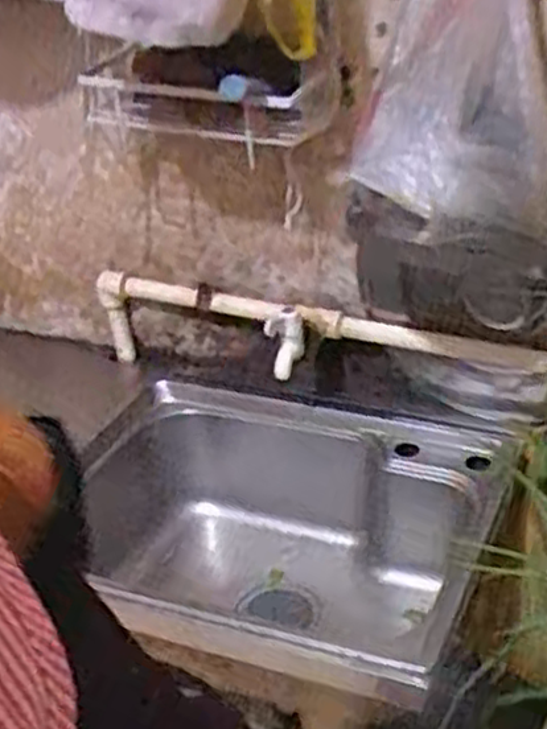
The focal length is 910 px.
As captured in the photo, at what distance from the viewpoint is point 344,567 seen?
3.703 ft

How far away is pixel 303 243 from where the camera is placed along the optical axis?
1048mm

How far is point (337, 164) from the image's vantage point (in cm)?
92.6

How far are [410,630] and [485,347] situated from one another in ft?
1.188

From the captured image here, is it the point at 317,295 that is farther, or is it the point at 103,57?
the point at 317,295

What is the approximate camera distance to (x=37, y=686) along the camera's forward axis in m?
0.211

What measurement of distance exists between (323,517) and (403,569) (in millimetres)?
124

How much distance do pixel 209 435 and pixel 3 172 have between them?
1.244 feet

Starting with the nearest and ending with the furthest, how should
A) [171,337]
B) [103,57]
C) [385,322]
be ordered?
1. [103,57]
2. [385,322]
3. [171,337]

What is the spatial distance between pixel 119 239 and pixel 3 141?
0.496ft

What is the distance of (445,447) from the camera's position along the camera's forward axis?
1052 mm

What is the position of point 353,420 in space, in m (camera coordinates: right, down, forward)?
(0.097, 0.069, 1.101)

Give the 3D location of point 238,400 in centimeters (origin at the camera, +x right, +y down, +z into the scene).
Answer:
(-4.1, 4.7, 112.8)

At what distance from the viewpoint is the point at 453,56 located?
2.638ft

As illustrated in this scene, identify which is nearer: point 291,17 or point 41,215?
point 291,17

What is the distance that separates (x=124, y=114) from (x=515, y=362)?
1.534ft

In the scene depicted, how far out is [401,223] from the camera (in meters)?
0.756

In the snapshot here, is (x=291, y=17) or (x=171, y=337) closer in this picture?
(x=291, y=17)

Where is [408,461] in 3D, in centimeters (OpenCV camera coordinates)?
(16.0, 11.5, 106.5)

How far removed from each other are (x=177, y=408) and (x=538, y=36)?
23.90 inches

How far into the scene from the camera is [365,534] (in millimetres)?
1115

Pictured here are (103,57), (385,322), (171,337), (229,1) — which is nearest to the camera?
(229,1)

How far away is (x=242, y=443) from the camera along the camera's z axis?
1174 mm
